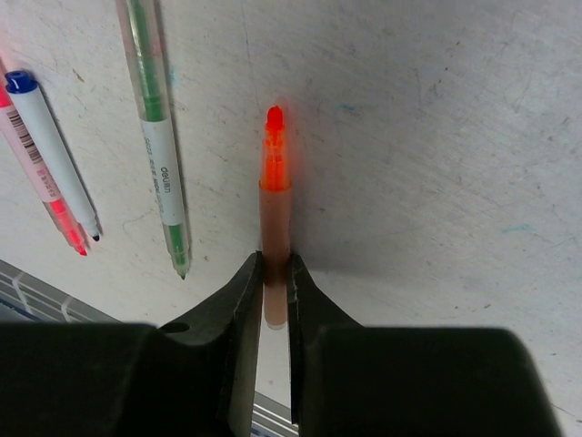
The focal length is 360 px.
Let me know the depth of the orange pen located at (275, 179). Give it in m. 0.117
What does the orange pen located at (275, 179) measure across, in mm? 11
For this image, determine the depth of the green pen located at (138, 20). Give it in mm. 97
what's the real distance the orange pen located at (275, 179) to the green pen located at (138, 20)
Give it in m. 0.059
